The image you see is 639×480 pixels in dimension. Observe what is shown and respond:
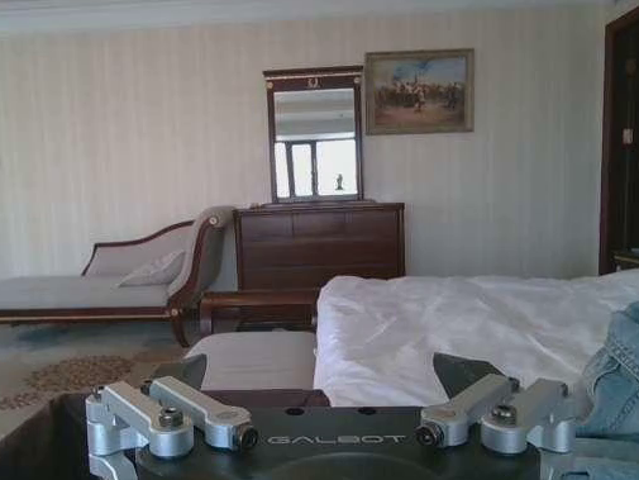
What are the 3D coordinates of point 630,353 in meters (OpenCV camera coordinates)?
(0.328, 0.120, 0.536)

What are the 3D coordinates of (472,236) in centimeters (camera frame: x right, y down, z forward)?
(118.9, -2.9, 394.8)

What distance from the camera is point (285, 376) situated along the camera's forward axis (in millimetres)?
1403

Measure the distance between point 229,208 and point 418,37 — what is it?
6.327 feet

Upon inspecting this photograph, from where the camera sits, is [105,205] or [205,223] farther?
[105,205]

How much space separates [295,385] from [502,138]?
3159 mm

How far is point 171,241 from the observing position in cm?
374.5

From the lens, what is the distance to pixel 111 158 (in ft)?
12.66

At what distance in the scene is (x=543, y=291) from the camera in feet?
5.41

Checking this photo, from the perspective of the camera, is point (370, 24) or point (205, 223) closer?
point (205, 223)

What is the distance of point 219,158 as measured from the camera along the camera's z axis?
3.87m

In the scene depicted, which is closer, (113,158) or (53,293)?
(53,293)

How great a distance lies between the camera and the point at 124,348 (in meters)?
3.16

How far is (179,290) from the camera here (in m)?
3.18

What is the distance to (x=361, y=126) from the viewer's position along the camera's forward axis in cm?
382.8

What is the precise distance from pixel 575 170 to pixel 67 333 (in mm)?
4013

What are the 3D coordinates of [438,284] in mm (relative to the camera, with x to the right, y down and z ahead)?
(409, 153, 1744)

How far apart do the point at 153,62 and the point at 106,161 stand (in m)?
0.85

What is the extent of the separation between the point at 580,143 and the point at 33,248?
437.3 cm

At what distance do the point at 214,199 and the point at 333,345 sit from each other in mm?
2953

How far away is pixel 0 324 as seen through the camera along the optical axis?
12.586 ft
